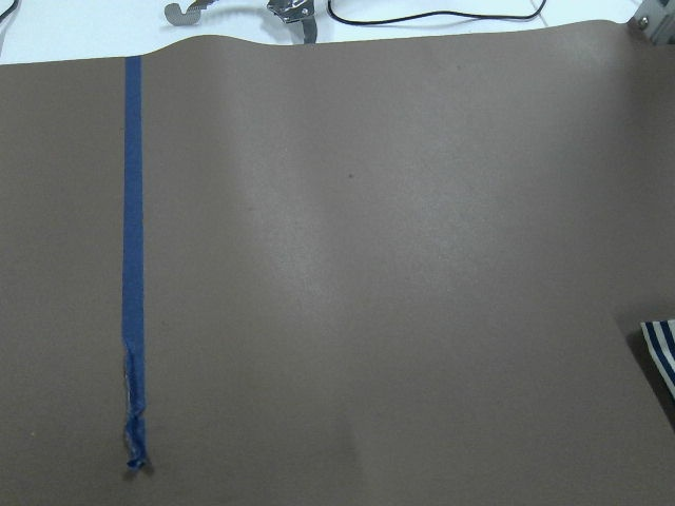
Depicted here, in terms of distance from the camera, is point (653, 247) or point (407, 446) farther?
point (653, 247)

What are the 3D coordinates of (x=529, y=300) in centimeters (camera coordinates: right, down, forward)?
(10.0, 2.3, 25.5)

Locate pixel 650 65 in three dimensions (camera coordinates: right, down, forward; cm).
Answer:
(22.7, -13.8, 35.5)

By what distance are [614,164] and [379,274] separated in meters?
0.173

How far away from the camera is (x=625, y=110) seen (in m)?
0.331

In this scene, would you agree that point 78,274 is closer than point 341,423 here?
No

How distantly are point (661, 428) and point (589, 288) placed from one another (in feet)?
0.243

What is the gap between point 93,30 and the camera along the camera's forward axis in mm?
484

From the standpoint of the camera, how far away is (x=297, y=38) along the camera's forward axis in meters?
0.499

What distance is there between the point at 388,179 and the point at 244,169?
0.276 ft

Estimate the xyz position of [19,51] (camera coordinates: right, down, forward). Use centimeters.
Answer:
(-30.2, -19.4, 46.2)

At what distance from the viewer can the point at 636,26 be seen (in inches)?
14.48

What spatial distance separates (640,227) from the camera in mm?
284

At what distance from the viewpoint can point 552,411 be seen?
228 mm

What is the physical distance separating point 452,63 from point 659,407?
24.4 centimetres

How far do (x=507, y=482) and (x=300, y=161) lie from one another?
7.74 inches

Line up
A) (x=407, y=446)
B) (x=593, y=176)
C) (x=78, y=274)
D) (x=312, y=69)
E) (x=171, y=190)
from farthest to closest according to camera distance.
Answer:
1. (x=312, y=69)
2. (x=593, y=176)
3. (x=171, y=190)
4. (x=78, y=274)
5. (x=407, y=446)

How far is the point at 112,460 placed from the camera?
204 mm

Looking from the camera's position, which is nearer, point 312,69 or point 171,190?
point 171,190

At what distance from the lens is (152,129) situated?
0.293 meters

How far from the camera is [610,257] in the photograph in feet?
0.893

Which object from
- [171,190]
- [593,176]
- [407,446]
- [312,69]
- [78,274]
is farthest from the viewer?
[312,69]

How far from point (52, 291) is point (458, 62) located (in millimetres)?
289
